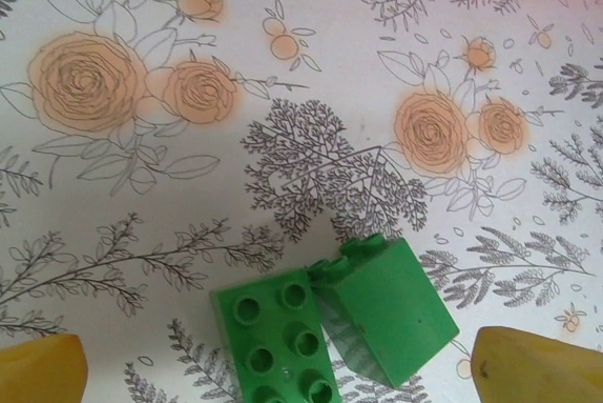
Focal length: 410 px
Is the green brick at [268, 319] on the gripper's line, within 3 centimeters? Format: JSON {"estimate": true}
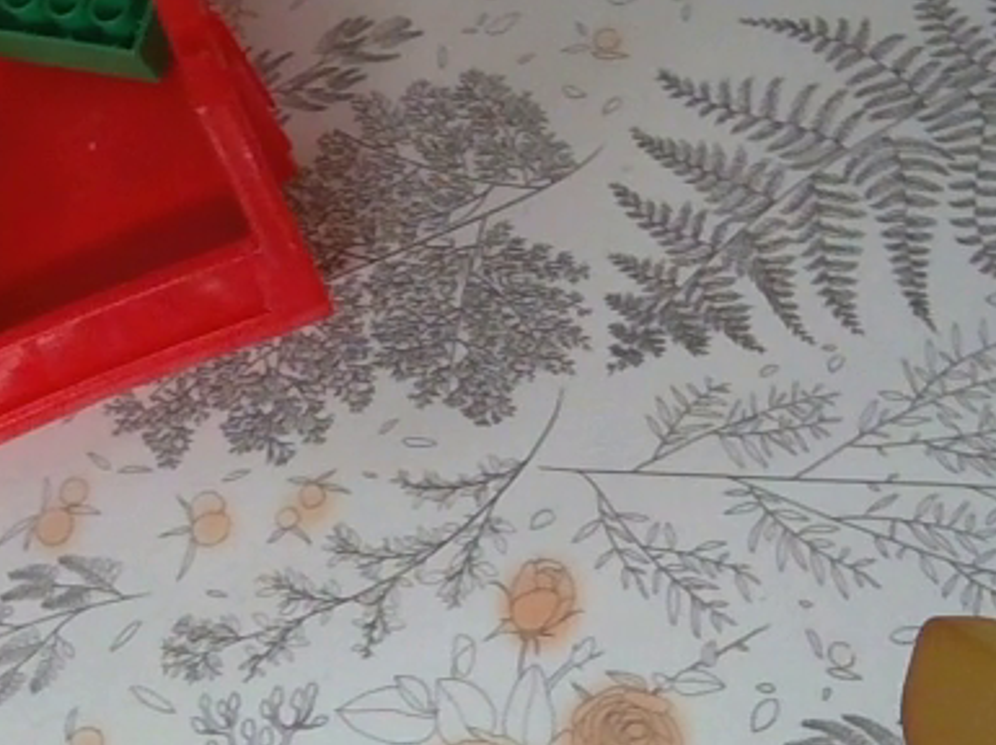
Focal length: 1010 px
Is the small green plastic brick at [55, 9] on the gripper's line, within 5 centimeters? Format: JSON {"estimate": false}
